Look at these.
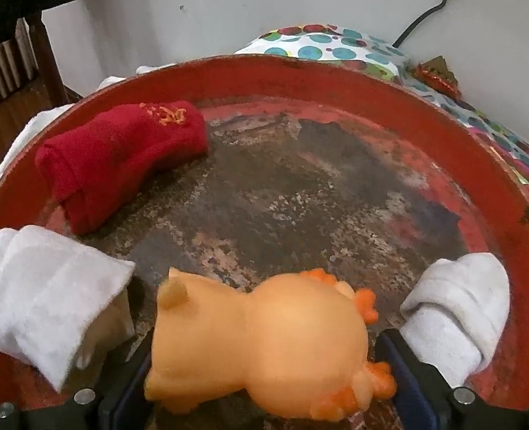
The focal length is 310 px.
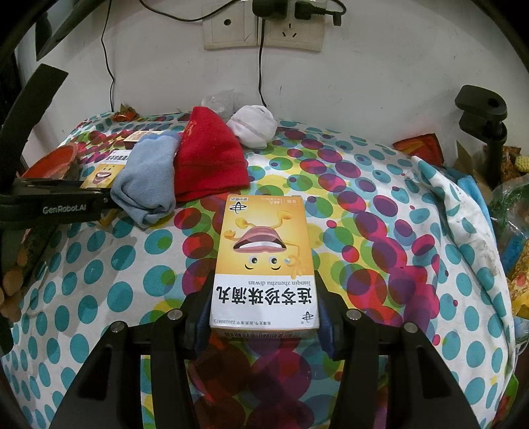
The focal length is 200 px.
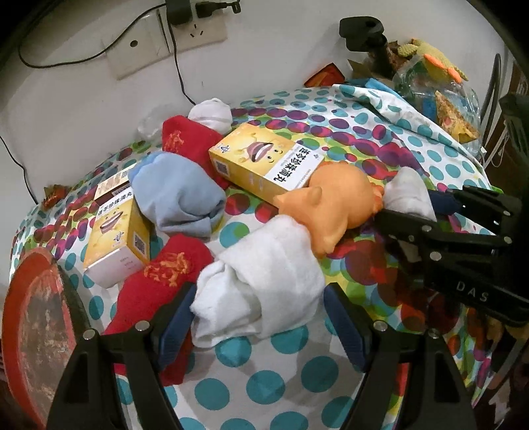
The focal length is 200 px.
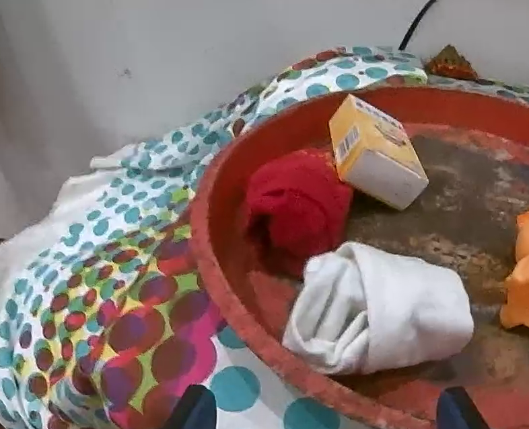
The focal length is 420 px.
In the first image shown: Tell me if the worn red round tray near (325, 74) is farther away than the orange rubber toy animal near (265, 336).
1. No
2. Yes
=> 2. Yes
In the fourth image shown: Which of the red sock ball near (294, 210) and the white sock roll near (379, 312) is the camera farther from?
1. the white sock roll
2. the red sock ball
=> 2. the red sock ball
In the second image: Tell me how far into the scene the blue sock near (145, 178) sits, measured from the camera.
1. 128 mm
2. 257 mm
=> 1. 128 mm
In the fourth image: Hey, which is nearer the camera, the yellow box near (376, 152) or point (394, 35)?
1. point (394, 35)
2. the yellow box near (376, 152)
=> 2. the yellow box near (376, 152)
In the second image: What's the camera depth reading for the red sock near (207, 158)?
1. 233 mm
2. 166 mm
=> 2. 166 mm
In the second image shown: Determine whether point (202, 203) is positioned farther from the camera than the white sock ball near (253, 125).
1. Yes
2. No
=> 2. No
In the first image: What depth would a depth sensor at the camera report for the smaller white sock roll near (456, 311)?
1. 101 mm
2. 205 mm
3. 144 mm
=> 1. 101 mm
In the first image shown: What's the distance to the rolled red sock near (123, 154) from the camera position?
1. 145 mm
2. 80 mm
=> 1. 145 mm
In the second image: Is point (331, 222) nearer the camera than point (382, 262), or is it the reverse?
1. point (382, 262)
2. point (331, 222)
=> 1. point (382, 262)
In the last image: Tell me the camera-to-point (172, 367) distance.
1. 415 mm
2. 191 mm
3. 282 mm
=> 2. 191 mm
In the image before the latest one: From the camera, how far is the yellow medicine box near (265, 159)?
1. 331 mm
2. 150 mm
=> 2. 150 mm
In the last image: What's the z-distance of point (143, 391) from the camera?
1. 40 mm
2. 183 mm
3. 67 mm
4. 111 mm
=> 2. 183 mm
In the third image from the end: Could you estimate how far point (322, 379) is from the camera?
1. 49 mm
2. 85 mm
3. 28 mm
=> 2. 85 mm
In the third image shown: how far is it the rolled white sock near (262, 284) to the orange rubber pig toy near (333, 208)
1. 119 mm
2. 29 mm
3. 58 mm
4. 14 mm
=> 3. 58 mm
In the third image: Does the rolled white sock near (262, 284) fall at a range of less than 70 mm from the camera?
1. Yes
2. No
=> 2. No
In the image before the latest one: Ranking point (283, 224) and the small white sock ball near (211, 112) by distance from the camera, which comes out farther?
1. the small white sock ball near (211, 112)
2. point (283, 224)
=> 1. the small white sock ball near (211, 112)
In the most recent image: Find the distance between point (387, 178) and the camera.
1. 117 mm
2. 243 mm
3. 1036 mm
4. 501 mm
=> 2. 243 mm
